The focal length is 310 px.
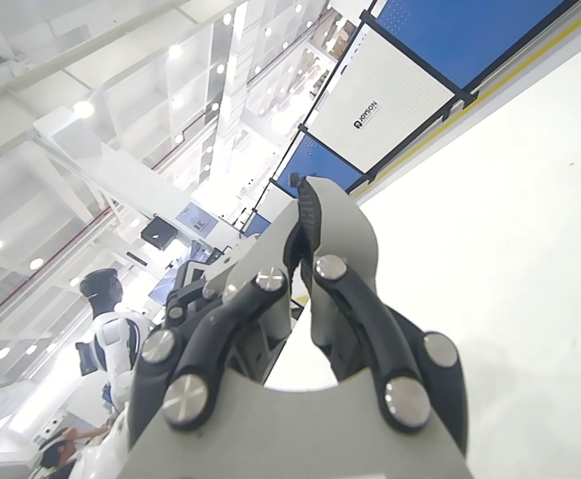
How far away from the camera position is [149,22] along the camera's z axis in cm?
495.5

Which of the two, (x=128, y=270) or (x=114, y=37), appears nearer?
(x=114, y=37)

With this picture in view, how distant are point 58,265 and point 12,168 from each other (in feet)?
7.651

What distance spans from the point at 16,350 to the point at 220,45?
332.66 inches

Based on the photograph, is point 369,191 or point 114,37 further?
point 114,37

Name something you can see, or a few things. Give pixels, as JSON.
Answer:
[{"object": "zip tie", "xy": [295, 178]}]

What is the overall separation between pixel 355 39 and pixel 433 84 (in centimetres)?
69.6

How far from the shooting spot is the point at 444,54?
1.816m

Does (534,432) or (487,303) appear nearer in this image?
(534,432)

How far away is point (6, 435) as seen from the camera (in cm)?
611.7

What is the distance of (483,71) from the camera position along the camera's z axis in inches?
69.95

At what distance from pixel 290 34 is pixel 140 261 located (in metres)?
6.850

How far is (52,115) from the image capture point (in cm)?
409.6

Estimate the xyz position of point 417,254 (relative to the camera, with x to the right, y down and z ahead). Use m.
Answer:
(0.187, 0.018, 0.409)

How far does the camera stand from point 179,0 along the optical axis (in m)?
5.187

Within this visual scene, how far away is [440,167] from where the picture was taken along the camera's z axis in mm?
488

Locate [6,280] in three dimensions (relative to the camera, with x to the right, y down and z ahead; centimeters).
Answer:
(-565.4, 77.3, 619.4)

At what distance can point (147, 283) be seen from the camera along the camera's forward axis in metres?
6.610
